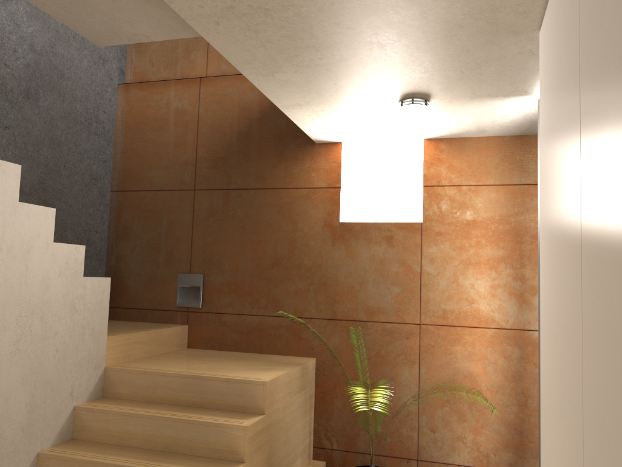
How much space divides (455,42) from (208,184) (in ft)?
8.22

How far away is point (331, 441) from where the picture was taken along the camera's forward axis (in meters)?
3.85

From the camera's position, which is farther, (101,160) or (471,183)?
(101,160)

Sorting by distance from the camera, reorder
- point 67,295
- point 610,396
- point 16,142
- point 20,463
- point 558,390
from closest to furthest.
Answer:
1. point 610,396
2. point 558,390
3. point 20,463
4. point 67,295
5. point 16,142

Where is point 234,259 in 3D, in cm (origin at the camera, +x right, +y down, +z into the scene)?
(-60, 21, 419)

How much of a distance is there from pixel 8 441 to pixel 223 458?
3.39 ft

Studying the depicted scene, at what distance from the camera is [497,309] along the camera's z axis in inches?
142

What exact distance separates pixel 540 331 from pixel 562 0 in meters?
1.16

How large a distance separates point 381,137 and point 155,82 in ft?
6.63

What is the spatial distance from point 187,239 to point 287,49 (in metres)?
2.26

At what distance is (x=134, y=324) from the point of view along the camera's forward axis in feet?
13.6

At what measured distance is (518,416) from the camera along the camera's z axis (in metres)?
3.52

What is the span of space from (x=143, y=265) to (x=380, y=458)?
2360 millimetres

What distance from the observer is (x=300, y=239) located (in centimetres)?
405

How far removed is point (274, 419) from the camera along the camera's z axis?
3.10 meters

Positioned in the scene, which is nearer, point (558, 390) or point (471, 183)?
point (558, 390)

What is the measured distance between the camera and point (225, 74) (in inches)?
176

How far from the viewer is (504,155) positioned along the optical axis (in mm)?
3696

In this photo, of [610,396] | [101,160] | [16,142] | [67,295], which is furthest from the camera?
[101,160]

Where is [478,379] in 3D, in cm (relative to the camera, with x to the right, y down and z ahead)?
(112, 98, 361)

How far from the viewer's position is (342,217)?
408cm

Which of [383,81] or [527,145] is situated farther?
[527,145]

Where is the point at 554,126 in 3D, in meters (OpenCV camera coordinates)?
(0.79, -0.35, 1.75)
